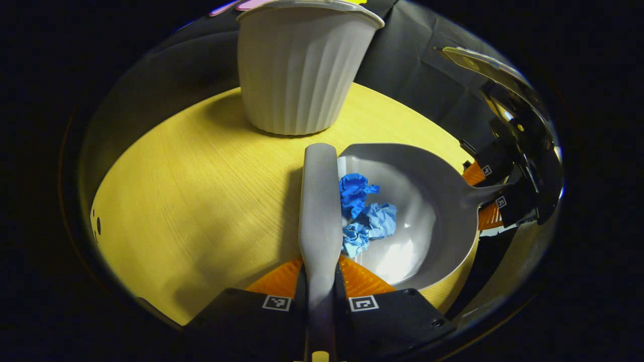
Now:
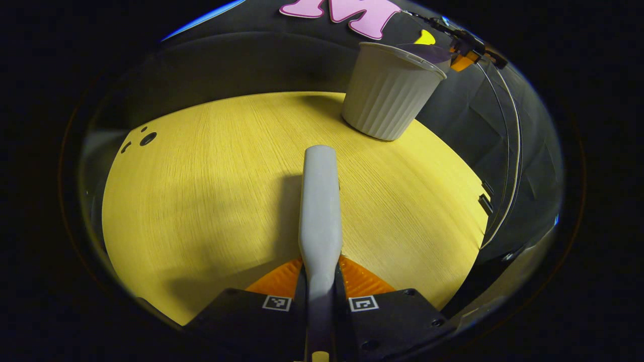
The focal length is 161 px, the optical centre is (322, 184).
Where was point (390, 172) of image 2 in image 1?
hidden
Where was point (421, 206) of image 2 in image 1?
hidden
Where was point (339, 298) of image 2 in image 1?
on the gripper
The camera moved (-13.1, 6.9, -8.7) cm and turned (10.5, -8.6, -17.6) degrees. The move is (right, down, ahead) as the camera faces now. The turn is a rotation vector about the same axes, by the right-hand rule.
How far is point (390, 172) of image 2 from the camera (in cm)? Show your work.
In image 1: hidden, so can't triangulate
Depth ≈ 29.6 cm
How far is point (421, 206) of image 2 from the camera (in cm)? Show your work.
In image 1: hidden, so can't triangulate
Depth ≈ 26.1 cm
